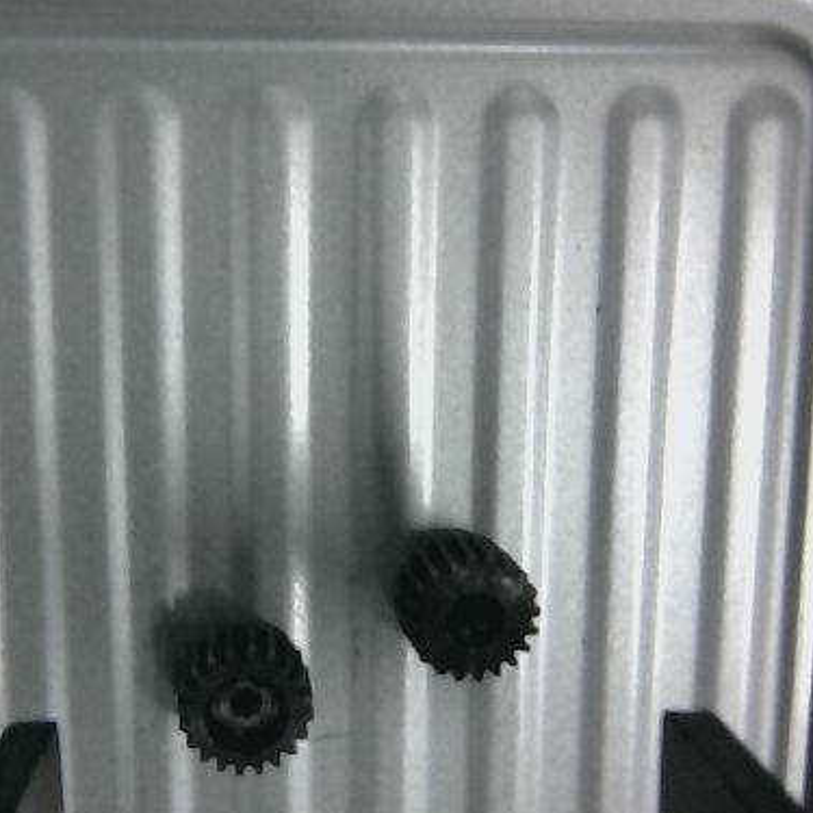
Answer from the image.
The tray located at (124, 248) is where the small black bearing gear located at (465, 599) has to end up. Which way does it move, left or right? left
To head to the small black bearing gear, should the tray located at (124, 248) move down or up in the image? down
